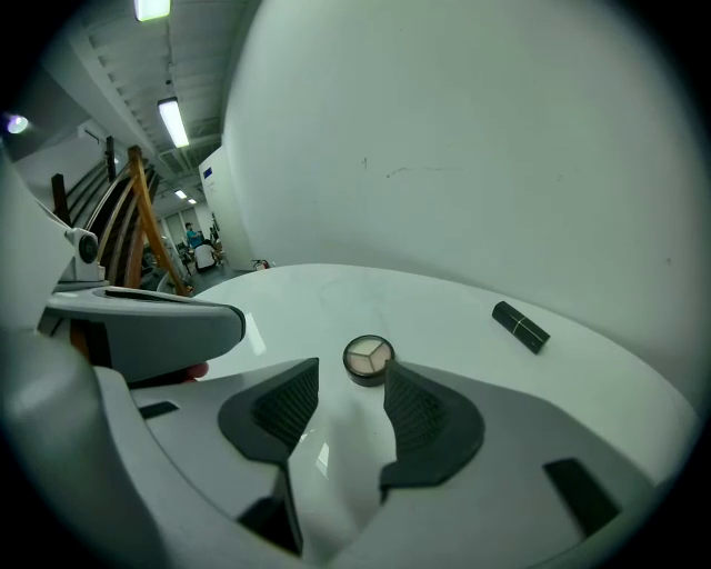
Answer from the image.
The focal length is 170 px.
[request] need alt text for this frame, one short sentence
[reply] Wrist-camera view of a gripper over a white table with a round makeup pan and a black tube on it.
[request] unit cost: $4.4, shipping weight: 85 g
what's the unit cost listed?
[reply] The unit cost is $4.4.
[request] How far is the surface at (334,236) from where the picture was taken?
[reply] About 49.5 cm
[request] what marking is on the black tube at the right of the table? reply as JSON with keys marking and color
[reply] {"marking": "thin band around the tube", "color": "gold"}
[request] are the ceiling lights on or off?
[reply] on
